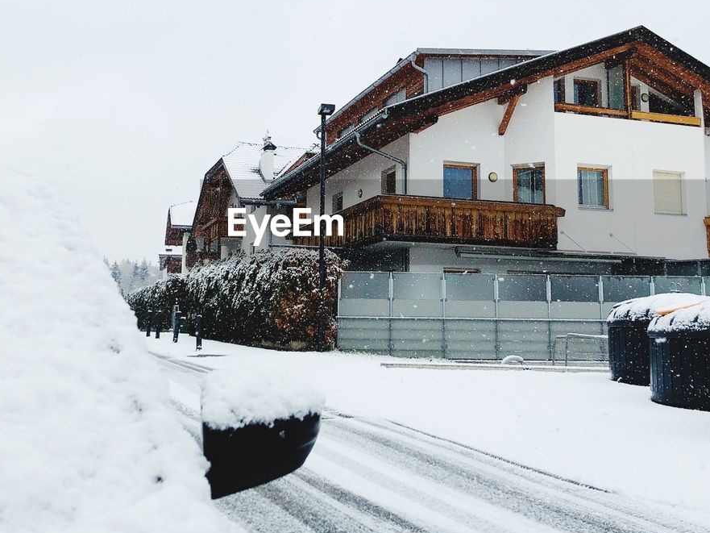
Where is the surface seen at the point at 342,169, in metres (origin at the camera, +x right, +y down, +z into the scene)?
(-0.48, -3.78, 27.44)

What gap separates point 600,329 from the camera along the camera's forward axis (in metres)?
19.8

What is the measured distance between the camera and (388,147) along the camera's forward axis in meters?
23.5

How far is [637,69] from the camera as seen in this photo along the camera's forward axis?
2499 centimetres

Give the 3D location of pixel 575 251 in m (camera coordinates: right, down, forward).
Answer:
(7.06, -0.50, 22.77)

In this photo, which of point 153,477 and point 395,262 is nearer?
point 153,477

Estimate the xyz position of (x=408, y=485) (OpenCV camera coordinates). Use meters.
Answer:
(0.41, 1.67, 5.54)

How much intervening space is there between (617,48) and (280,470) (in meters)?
25.2

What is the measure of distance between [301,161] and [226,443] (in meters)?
34.4

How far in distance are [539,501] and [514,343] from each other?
48.4 feet

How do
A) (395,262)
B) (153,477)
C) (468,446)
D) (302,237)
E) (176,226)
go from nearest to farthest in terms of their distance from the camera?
(153,477) < (468,446) < (395,262) < (302,237) < (176,226)

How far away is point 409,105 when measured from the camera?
67.8 ft

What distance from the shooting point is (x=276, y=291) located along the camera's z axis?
1947 cm

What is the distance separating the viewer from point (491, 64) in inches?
988

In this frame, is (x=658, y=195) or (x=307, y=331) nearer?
(x=307, y=331)

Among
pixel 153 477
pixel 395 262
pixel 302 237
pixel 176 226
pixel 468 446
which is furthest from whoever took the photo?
pixel 176 226

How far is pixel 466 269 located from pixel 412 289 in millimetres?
3792

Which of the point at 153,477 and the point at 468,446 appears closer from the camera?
the point at 153,477

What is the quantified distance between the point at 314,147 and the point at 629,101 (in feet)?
49.3

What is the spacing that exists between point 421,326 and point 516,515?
14.5 meters

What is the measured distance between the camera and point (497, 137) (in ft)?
76.4

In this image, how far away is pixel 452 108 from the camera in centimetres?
2212

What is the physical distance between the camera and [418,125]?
21.9m
